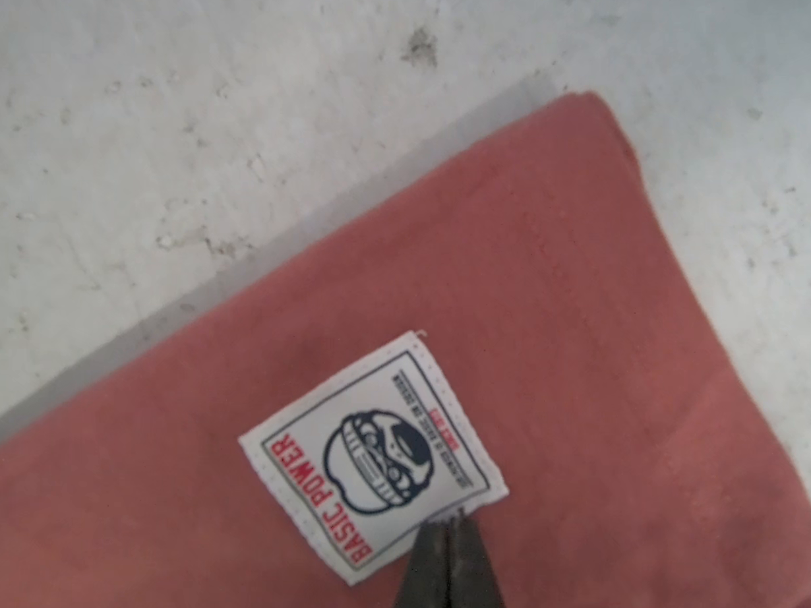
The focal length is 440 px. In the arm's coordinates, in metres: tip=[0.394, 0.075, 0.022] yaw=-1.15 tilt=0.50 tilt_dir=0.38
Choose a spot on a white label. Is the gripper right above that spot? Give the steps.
White label: pixel (370, 459)
Where the gripper would land: (445, 531)
Error right in the image ≈ -0.017 m
Error up in the image ≈ 0.019 m
Image right, in the arm's axes = (cos(yaw), sin(yaw)) = (cos(-1.15), sin(-1.15)) = (0.408, -0.913)
Image up, in the arm's axes = (-sin(yaw), cos(yaw)) = (0.913, 0.408)
Move = error right · image right + error up · image up = -0.017 · (0.408, -0.913) + 0.019 · (0.913, 0.408) = (0.010, 0.023) m
Goal = tip + move = (0.394, 0.075) + (0.010, 0.023) = (0.404, 0.098) m
Length of the move = √(0.010² + 0.023²) = 0.025 m
Lined up (within 0.02 m)? 0.025 ≥ 0.02, so no
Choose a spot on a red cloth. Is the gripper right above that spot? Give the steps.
Red cloth: pixel (106, 563)
Where the gripper would land: (445, 531)
Error right in the image ≈ -0.069 m
Error up in the image ≈ -0.001 m
Image right, in the arm's axes = (cos(yaw), sin(yaw)) = (cos(-1.15), sin(-1.15)) = (0.408, -0.913)
Image up, in the arm's axes = (-sin(yaw), cos(yaw)) = (0.913, 0.408)
Move = error right · image right + error up · image up = -0.069 · (0.408, -0.913) + (-0.001) · (0.913, 0.408) = (-0.029, 0.063) m
Goal = tip + move = (0.394, 0.075) + (-0.029, 0.063) = (0.365, 0.138) m
Length of the move = √((-0.029)² + 0.063²) = 0.069 m
Lined up (within 0.02 m)? 0.069 ≥ 0.02, so no
